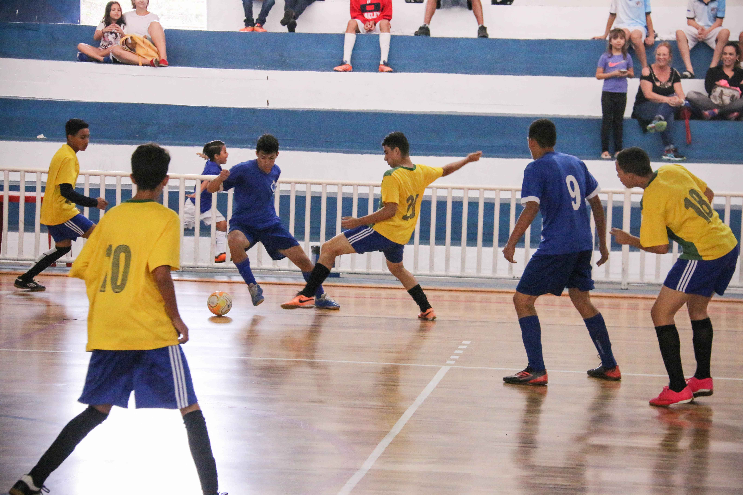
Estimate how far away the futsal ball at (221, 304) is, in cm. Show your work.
Opposite edges: (207, 303), (232, 303)
Physical span ≈ 21.5 cm
Span in pixels = 232 - 207 = 25 px
Focal length ≈ 1470 px
Depth = focal length * physical span / span in pixels = 1470 * 21.5 / 25 = 1264.2 cm
